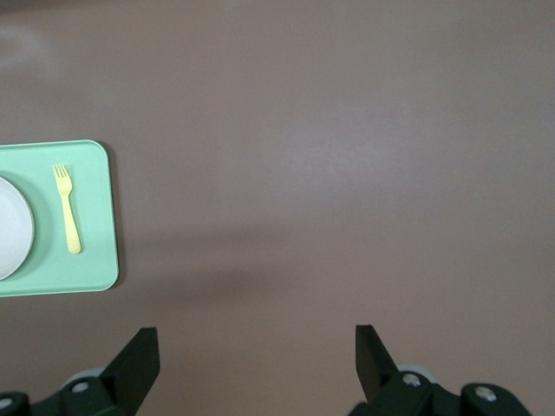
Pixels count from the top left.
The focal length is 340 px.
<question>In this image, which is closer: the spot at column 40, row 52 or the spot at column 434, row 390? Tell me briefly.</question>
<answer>It looks like the spot at column 434, row 390 is nearer.</answer>
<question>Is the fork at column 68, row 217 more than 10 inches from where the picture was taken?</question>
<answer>yes</answer>
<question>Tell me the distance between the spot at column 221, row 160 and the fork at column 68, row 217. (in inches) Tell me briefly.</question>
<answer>Just about 11.4 inches.</answer>
